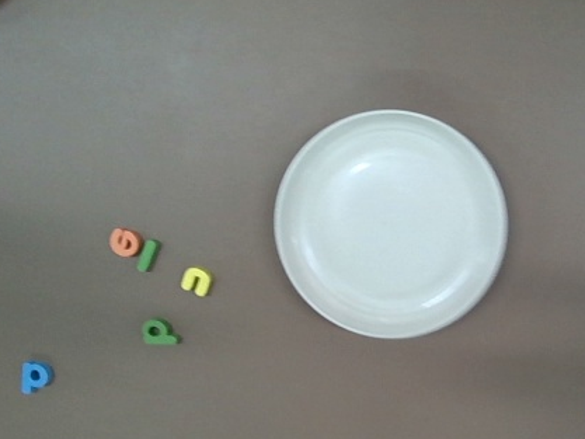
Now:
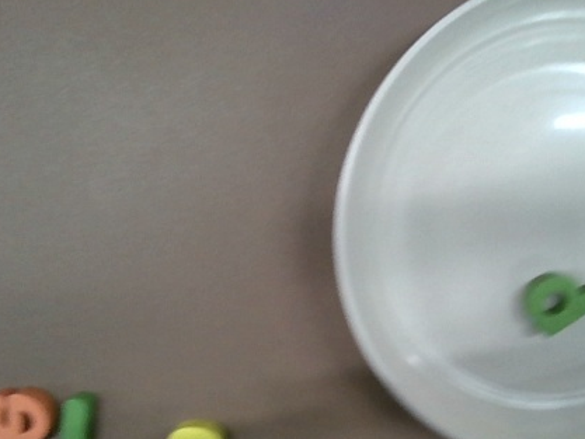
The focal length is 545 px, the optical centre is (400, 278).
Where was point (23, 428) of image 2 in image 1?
[126, 247]
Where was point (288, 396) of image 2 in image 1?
[246, 267]
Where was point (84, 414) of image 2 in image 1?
[153, 249]
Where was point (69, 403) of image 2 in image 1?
[148, 242]
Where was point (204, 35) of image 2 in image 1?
[249, 96]
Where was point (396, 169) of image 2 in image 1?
[317, 175]
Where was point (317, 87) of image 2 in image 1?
[292, 130]
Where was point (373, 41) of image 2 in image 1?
[322, 116]
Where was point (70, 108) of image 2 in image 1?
[185, 113]
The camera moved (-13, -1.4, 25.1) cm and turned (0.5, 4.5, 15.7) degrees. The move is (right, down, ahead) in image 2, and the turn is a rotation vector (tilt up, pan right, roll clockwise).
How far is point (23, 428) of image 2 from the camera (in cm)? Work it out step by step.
Same point in image 1: (126, 247)
Lens distortion: small
Without the rotation = (126, 247) rotated by (-0.5, -4.5, -15.7) degrees = (73, 335)
Parallax in y = 335 - 428 = -93 px
Pixels from centre = 335 - 278 = 57 px
Depth = (focal length · move down - pixels from centre · move ahead) / parallax = (545 · (-1.4) - 57 · 25.1) / (-93) = (-763 - 1430.7) / (-93) = -2193.7 / (-93) = 23.6 cm
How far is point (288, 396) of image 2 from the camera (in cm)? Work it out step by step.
Same point in image 1: (246, 267)
Lens distortion: small
Without the rotation = (246, 267) rotated by (-0.5, -4.5, -15.7) degrees = (203, 321)
Parallax in x = 203 - 288 = -85 px
Pixels from centre = 203 - 400 = -197 px
Depth = (focal length · move right - pixels from centre · move ahead) / parallax = (545 · (-13) - (-197) · 25.1) / (-85) = (-7085 - (-4944.7)) / (-85) = -2140.3 / (-85) = 25.2 cm
